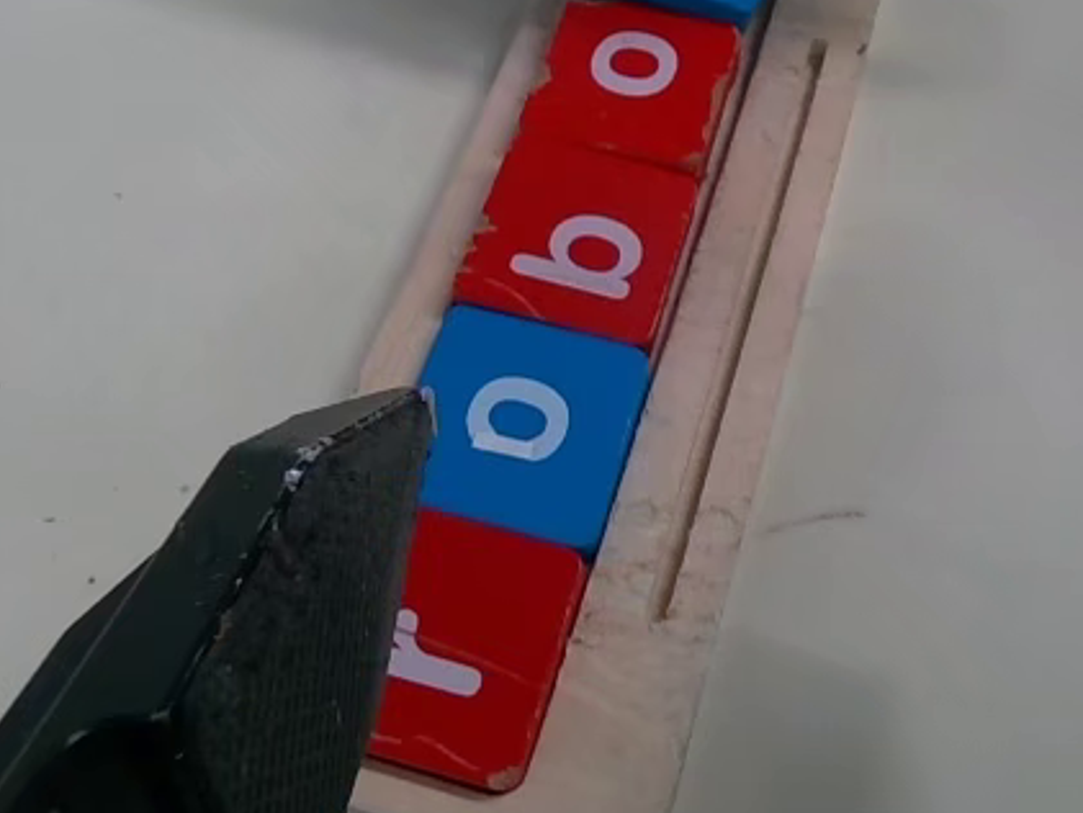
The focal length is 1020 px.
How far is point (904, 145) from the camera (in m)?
0.17
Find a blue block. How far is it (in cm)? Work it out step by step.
Pixel: (538, 405)
Endpoints: (490, 524), (552, 327)
Apparent size = sqrt((552 - 490)^2 + (524 - 327)^2) = 207 px
True size ≈ 3.0 cm
Distance = focal length * true size / apparent size = 1020 * 3.0 / 207 = 14.8 cm
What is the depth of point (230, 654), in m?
0.06
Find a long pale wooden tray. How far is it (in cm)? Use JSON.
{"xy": [590, 809], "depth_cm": 12.6}
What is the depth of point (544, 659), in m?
0.13
